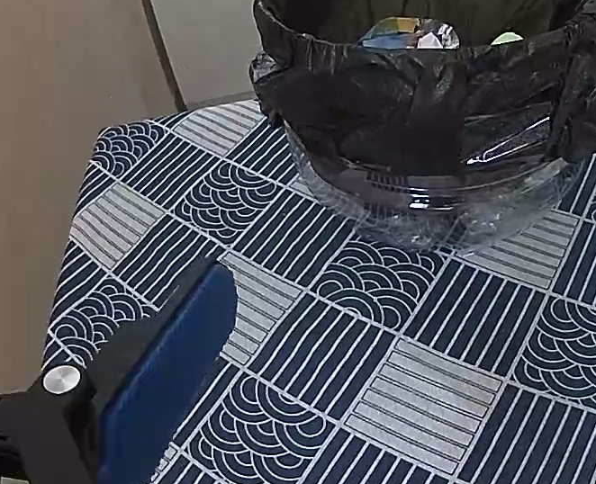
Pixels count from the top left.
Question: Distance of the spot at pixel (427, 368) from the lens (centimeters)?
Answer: 35 cm

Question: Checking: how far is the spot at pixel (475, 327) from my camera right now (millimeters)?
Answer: 354 mm

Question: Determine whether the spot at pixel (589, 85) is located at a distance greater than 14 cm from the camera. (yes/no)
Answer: yes

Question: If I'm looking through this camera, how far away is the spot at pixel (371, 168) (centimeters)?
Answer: 29 cm

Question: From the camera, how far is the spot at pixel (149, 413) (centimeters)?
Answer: 9 cm

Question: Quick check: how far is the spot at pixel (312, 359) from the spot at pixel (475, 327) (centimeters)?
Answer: 11 cm

